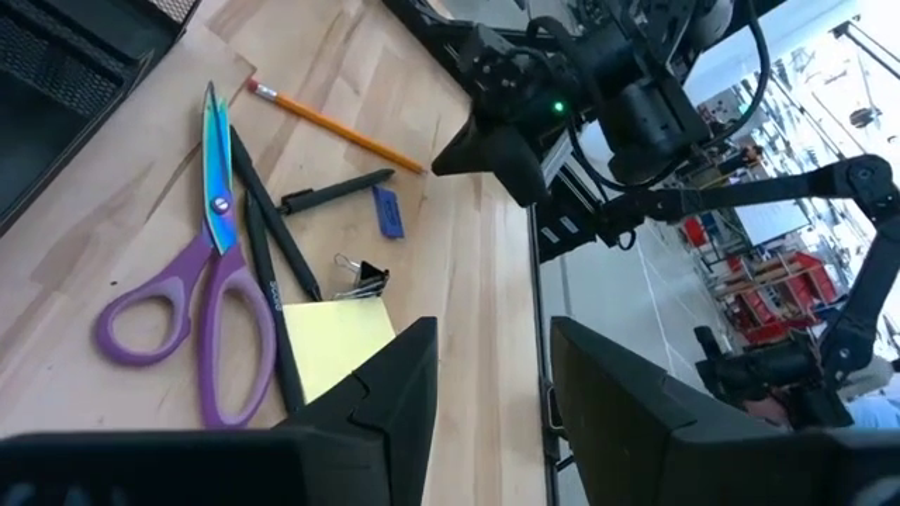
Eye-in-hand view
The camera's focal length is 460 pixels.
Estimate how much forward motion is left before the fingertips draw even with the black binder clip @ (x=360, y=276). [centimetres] approximately 19.7 cm
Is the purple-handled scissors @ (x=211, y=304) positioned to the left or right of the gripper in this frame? left
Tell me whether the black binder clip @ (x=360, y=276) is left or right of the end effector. left
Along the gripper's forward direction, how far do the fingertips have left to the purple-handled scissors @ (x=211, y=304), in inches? approximately 4.6 in
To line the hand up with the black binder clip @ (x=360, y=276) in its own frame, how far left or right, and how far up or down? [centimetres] left: 7.5 cm and down: 6.4 cm
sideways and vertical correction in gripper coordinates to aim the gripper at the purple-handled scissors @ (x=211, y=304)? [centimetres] left: 13.6 cm and down: 4.7 cm
